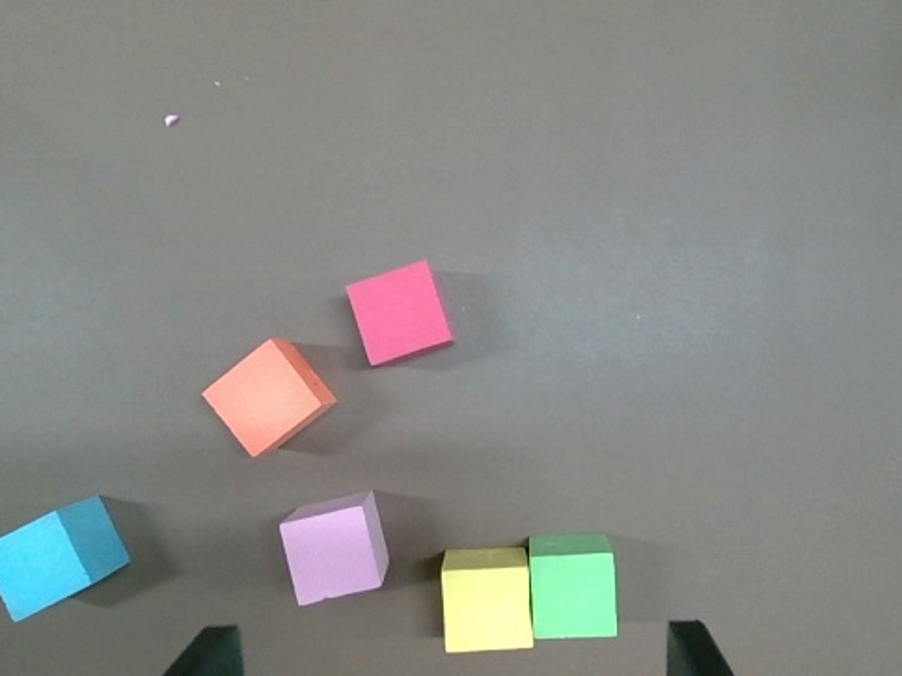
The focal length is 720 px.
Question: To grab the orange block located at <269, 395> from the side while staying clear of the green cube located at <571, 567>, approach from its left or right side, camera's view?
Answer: left

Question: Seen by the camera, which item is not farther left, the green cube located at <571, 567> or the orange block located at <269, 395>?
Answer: the green cube

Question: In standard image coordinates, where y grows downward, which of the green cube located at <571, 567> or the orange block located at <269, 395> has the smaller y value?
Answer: the orange block

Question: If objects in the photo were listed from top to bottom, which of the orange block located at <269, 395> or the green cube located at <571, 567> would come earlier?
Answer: the orange block

